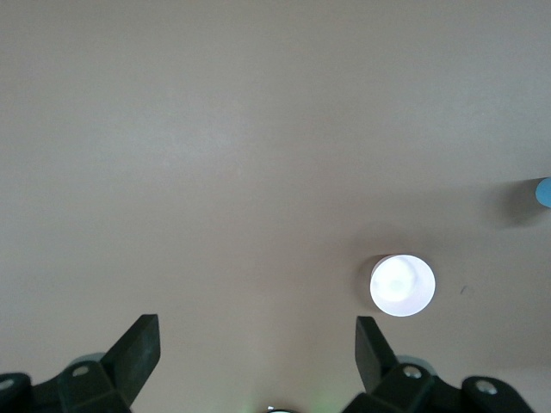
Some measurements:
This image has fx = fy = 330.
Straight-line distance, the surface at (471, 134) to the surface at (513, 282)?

~11.9 in

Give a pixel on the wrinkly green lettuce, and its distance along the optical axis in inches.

I don't see the wrinkly green lettuce anywhere in the frame.

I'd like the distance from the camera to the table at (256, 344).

The table at (256, 344) sits about 27.0 in away.

